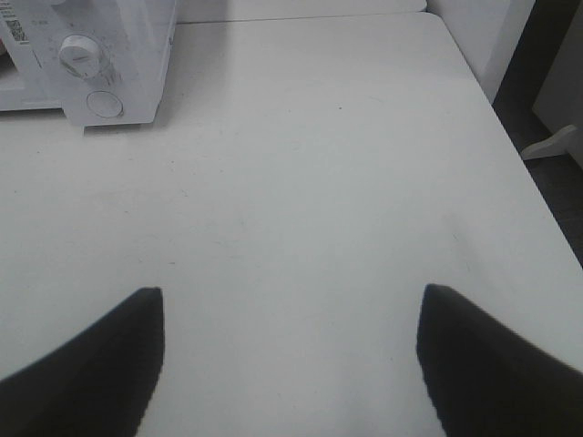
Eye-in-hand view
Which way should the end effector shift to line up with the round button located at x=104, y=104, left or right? left
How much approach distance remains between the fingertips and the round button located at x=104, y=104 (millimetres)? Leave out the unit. 398
